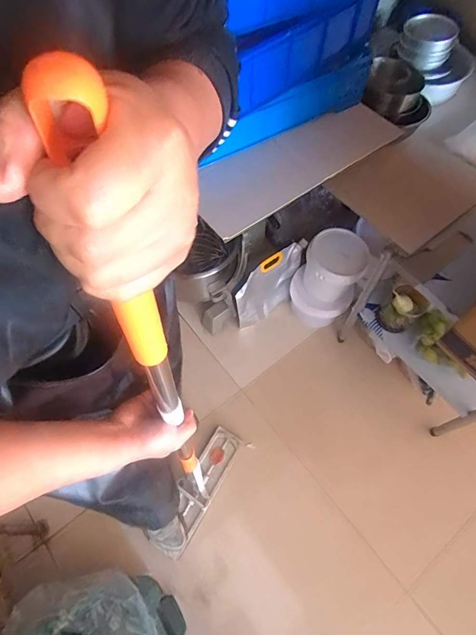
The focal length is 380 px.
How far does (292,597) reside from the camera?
144.2 cm

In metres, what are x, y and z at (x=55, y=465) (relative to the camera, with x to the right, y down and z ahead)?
(-0.186, 0.150, 0.382)

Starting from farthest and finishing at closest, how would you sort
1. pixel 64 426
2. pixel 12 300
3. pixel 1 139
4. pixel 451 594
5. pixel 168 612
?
pixel 451 594
pixel 168 612
pixel 64 426
pixel 12 300
pixel 1 139

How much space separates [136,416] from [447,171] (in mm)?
1153

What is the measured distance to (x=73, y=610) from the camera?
75.1 centimetres

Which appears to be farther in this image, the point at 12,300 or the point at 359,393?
the point at 359,393

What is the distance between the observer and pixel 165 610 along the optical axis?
105.7 centimetres

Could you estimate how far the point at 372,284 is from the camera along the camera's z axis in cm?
118.1

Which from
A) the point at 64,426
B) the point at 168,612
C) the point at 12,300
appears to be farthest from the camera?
the point at 168,612

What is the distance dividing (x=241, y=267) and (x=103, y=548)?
1030 millimetres

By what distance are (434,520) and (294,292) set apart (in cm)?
87.8

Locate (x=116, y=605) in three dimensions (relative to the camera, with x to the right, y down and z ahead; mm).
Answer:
(-249, 589, 767)

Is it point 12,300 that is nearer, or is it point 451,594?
point 12,300

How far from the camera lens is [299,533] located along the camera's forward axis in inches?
52.08

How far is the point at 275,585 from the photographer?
1482 mm

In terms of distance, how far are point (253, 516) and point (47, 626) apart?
2.626ft

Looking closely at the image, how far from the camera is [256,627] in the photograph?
142.0 centimetres

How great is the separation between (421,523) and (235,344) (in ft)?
2.795

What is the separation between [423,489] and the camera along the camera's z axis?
1.237 m

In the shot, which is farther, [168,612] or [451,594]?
[451,594]

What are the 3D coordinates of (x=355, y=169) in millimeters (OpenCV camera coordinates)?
(336, -423, 1075)

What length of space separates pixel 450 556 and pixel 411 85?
4.868ft

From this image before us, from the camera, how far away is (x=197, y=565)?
3.847 ft
